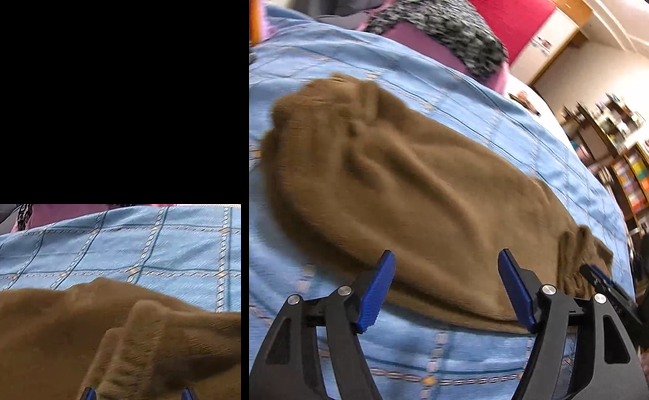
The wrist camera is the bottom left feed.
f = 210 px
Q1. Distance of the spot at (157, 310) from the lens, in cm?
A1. 15.2 cm

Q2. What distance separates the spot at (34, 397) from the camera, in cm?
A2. 16.8 cm

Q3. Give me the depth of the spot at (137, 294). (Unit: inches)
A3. 8.7 in

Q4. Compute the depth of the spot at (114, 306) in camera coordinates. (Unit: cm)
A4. 21.3 cm

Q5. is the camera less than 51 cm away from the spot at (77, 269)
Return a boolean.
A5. true

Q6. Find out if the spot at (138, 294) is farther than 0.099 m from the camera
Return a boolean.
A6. true

